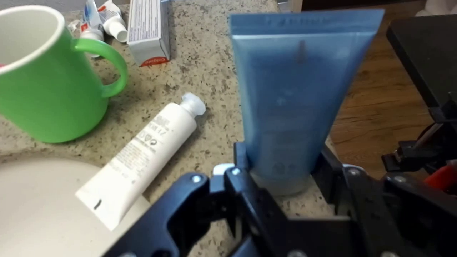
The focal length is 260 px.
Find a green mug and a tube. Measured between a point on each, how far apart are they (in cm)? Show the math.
Green mug: at (54, 94), depth ≈ 18.5 cm
Tube: at (113, 189), depth ≈ 18.0 cm
Difference across the image ≈ 7.9 cm
Depth difference = 18.5 − 18.0 = 0.5 cm
Total distance = √(difference across the image² + depth difference²) = √(7.9² + 0.5²) = 7.9 cm
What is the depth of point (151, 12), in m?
0.288
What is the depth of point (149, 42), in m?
0.257
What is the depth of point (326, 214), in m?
0.177
